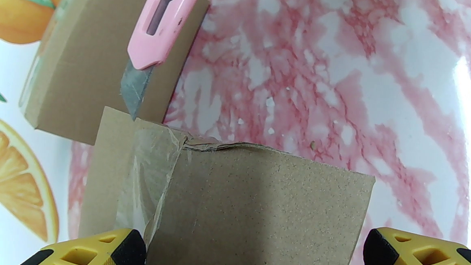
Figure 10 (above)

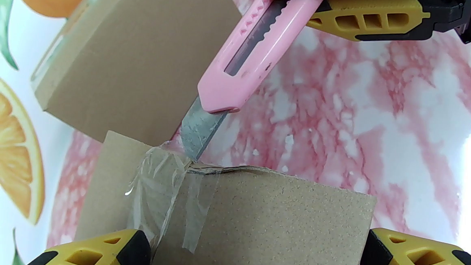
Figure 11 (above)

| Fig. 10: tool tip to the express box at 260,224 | 1.4cm |
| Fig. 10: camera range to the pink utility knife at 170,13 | 10.9cm |
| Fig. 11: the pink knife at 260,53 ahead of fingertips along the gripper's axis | 3.9cm |
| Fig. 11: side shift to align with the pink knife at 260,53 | 1.0cm to the right |
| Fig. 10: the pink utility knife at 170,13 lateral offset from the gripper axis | 2.8cm to the left |
